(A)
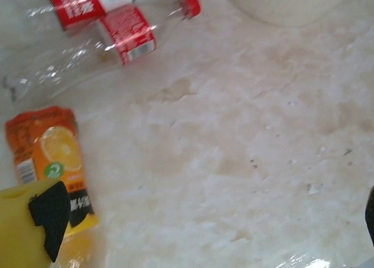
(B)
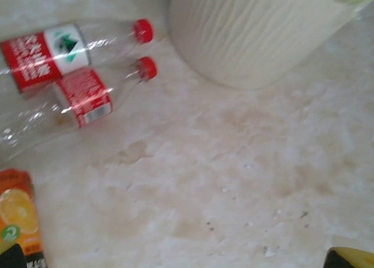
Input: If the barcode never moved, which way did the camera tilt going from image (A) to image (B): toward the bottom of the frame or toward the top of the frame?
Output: toward the top of the frame
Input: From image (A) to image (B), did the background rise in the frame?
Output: no
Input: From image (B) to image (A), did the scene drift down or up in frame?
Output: up
